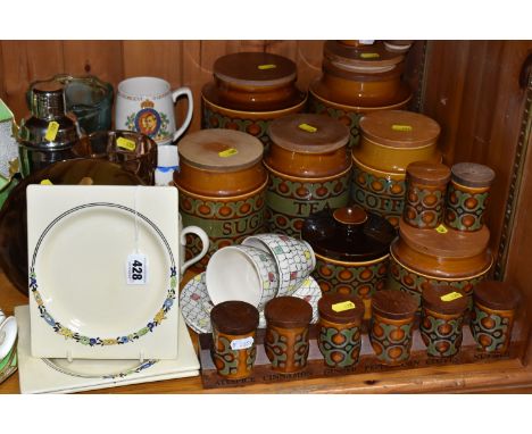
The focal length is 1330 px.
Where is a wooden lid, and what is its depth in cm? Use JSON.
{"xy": [445, 241], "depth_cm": 161.7}
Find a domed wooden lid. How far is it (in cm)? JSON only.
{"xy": [221, 150], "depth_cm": 170.3}
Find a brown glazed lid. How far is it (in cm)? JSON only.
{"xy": [348, 234], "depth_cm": 166.1}
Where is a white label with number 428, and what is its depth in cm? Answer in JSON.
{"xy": [136, 269], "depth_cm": 151.8}
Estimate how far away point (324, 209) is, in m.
1.718
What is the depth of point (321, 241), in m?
1.657
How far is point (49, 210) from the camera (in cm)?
148.5
